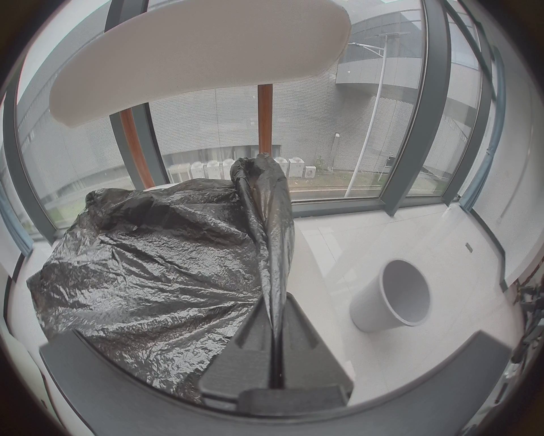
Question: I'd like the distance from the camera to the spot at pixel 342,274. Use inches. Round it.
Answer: Approx. 23 inches

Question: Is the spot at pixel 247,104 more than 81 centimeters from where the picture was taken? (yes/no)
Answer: No

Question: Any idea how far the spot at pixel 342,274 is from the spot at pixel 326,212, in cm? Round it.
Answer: Approx. 38 centimeters

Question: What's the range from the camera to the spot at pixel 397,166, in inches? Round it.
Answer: Approx. 30 inches

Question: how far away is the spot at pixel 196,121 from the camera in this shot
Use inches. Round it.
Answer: Approx. 18 inches

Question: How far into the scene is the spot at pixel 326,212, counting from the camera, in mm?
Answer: Approx. 836 millimeters

